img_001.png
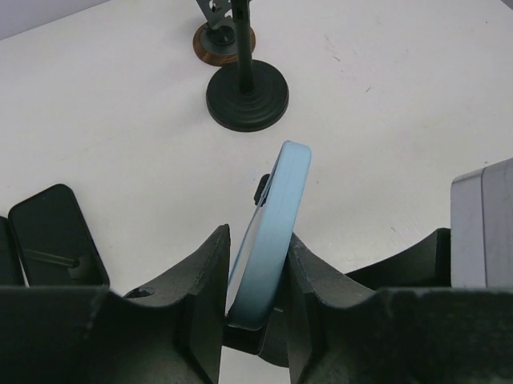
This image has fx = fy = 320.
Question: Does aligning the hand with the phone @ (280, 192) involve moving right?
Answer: Yes

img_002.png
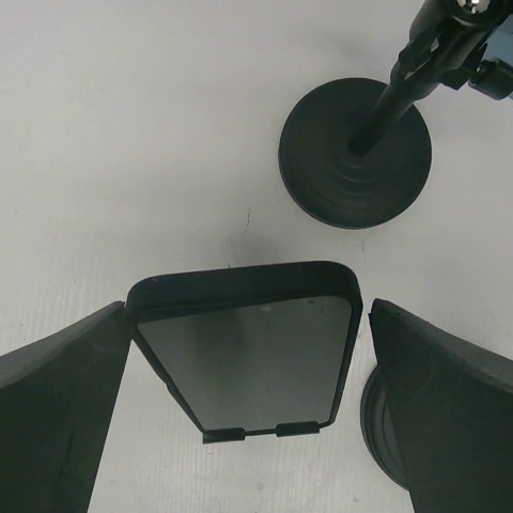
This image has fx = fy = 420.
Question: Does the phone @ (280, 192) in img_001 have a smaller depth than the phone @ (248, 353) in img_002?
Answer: Yes

